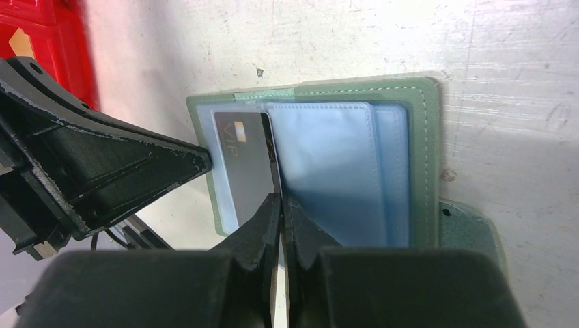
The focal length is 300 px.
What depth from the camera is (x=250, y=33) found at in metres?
0.139

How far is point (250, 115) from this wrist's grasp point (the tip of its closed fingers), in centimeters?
4.6

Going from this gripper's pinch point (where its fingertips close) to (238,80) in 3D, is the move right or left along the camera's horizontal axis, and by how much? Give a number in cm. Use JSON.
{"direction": "left", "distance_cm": 2.3}

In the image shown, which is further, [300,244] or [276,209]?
[276,209]

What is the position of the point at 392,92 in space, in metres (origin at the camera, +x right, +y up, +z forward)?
(0.036, 0.024, 0.101)

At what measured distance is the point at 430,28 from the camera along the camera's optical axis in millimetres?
87

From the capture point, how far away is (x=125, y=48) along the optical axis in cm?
24.5

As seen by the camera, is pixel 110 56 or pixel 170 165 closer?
pixel 170 165

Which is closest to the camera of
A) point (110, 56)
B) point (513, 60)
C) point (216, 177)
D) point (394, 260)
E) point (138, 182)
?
point (394, 260)

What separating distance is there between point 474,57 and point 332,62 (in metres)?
0.049

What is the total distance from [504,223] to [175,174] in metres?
0.170

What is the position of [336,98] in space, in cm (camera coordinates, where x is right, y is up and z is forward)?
(2.0, 2.6, 11.7)

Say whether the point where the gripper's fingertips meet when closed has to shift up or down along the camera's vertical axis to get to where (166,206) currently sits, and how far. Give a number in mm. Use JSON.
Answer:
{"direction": "down", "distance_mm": 29}

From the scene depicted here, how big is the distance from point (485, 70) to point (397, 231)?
63 millimetres

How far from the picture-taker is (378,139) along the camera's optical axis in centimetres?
10.7

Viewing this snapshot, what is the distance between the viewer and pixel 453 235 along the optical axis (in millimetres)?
104

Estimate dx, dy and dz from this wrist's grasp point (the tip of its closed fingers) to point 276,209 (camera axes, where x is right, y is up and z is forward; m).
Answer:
(-0.001, 0.000, -0.031)

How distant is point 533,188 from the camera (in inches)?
3.29

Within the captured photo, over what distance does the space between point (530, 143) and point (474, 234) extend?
0.035 metres

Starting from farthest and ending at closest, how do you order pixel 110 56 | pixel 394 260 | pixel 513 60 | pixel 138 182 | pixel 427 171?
pixel 110 56 → pixel 138 182 → pixel 427 171 → pixel 513 60 → pixel 394 260

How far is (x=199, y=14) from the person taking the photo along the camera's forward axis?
160 millimetres

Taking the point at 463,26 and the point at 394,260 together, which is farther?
the point at 463,26

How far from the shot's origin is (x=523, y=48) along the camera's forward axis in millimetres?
74

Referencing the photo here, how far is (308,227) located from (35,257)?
0.147 m

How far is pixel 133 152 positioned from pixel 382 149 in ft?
0.467

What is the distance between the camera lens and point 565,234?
83 millimetres

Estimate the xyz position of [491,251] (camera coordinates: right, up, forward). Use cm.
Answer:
(6.8, -2.9, 9.7)
